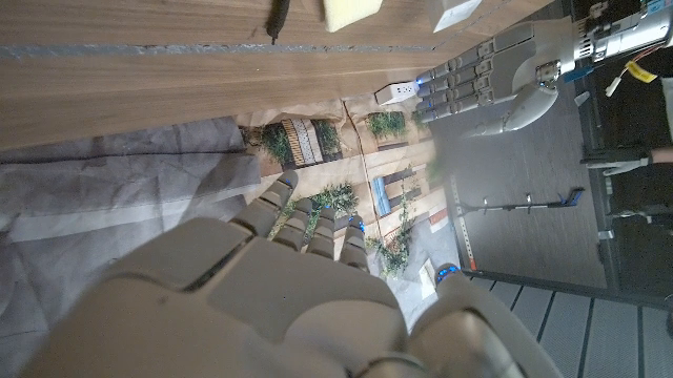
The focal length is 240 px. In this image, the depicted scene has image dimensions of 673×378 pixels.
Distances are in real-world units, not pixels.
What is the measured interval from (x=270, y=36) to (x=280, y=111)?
13.46 inches

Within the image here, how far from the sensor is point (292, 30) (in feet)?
1.06

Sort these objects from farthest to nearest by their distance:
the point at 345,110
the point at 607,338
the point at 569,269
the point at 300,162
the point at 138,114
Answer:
the point at 569,269
the point at 607,338
the point at 345,110
the point at 300,162
the point at 138,114

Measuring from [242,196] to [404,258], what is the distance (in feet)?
1.94

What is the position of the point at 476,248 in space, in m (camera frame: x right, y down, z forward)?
(1.330, 0.459, 2.295)

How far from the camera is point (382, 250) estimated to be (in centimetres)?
78.5

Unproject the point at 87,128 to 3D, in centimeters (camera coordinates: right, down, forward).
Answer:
(-41.1, -10.4, 38.2)

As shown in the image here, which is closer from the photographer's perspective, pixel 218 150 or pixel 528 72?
pixel 528 72

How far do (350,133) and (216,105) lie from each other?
0.41 metres

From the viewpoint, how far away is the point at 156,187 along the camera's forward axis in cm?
47.5

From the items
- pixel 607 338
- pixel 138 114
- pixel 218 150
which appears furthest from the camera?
pixel 607 338

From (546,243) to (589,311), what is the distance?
470 mm

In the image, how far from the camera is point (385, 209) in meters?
0.82

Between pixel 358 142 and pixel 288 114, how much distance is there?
0.24 m

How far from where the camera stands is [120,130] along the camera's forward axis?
0.43 metres

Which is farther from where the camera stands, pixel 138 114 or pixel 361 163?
pixel 361 163

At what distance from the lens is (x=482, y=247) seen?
7.396 ft

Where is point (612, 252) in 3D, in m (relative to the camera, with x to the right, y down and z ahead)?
(1.855, 0.347, 1.606)

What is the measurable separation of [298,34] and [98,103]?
29.2 cm

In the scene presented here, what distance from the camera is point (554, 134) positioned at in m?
1.66

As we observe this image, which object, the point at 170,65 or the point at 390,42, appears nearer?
the point at 170,65

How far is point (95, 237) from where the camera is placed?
41.2cm

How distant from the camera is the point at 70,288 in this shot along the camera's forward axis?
392mm
